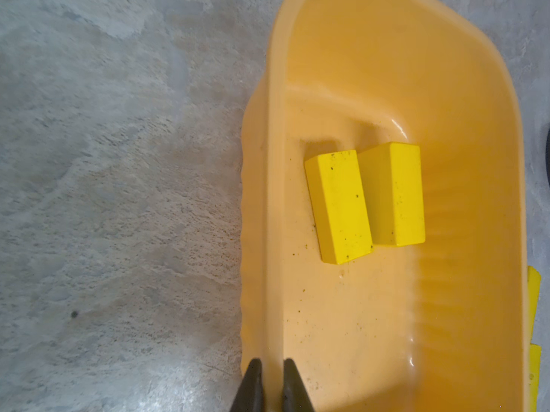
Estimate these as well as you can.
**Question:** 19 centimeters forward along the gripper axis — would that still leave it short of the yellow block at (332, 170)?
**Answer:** no

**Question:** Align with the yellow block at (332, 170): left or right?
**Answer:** Right.

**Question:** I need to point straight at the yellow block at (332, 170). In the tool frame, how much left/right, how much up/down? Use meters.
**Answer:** Move 0.035 meters right and 0.047 meters up.

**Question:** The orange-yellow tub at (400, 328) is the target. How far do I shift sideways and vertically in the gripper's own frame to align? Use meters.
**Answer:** It's 0.099 meters right and 0.069 meters down.

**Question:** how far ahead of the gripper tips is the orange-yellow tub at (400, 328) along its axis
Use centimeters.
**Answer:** That'd be 7.9 centimeters.

